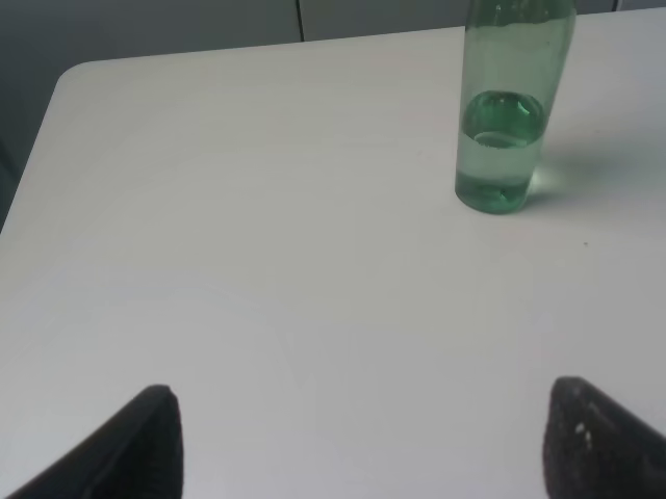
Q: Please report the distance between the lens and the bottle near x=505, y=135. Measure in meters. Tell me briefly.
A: The distance from the camera to the bottle near x=505, y=135 is 0.444 metres.
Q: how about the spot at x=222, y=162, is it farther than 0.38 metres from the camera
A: Yep.
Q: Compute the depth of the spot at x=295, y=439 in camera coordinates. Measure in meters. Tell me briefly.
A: Seen from the camera, the spot at x=295, y=439 lies at a depth of 0.379 metres.
